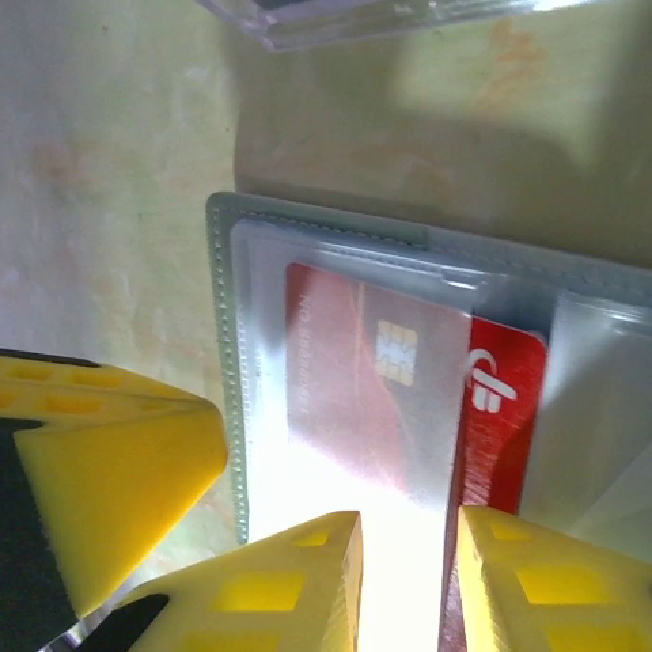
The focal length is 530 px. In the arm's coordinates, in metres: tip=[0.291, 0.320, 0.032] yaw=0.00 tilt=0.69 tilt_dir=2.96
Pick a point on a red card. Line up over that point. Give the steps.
Red card: pixel (504, 409)
Spot straight below the gripper: (444, 504)
Error right in the image ≈ 0.012 m
Error up in the image ≈ 0.023 m
Image right, in the arm's axes = (cos(yaw), sin(yaw)) = (cos(0.00), sin(0.00)) = (1.000, 0.000)
Image up, in the arm's axes = (-sin(yaw), cos(yaw)) = (0.000, 1.000)
Move = error right * image right + error up * image up = 0.012 * (1.000, 0.000) + 0.023 * (0.000, 1.000) = (0.012, 0.023) m
Target = tip + move = (0.291, 0.320) + (0.012, 0.023) = (0.303, 0.343) m
Length of the move = sqrt(0.012^2 + 0.023^2) = 0.026 m
Lined up before the move (within 0.02 m)? 0.026 >= 0.02, so no
